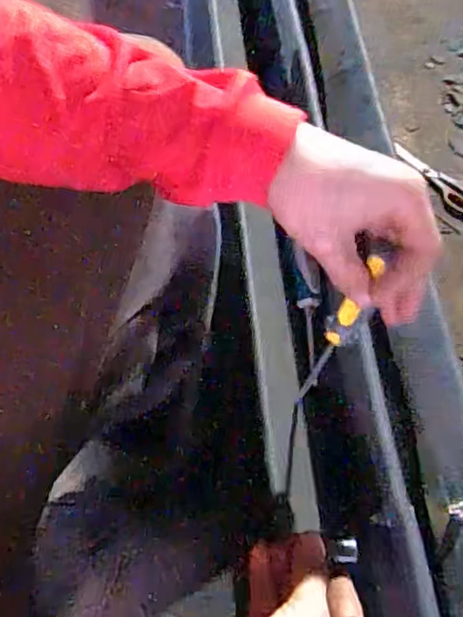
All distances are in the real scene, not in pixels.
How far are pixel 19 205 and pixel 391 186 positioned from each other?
23.9 centimetres

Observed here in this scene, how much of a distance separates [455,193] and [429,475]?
2.054ft

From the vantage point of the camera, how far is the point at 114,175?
1.111 feet

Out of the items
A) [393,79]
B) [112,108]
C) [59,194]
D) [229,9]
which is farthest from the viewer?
[393,79]

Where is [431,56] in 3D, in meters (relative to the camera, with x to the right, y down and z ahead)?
(0.385, -0.484, 1.071)

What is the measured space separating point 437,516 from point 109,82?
14.58 inches

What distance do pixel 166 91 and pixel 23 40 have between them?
0.07m

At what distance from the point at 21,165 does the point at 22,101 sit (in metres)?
0.04

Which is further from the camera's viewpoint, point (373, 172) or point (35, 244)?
point (35, 244)

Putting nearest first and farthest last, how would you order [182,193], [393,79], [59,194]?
[182,193], [59,194], [393,79]

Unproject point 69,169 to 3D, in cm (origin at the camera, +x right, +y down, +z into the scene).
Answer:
(-9.4, -8.1, 33.5)

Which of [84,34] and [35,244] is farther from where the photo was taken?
[35,244]

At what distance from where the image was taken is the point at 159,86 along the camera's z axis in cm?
30.2

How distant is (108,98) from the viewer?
30.3 cm

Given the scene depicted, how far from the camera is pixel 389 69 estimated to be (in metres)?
1.05

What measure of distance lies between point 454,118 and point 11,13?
2.915ft

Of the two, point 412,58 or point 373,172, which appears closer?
point 373,172

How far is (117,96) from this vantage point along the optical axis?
11.90 inches

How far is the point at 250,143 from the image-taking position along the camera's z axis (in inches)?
12.40

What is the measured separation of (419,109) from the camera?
3.239 ft

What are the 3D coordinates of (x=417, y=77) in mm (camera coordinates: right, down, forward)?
(346, -429, 1040)

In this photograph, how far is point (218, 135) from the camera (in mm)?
312

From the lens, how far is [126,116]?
308 mm
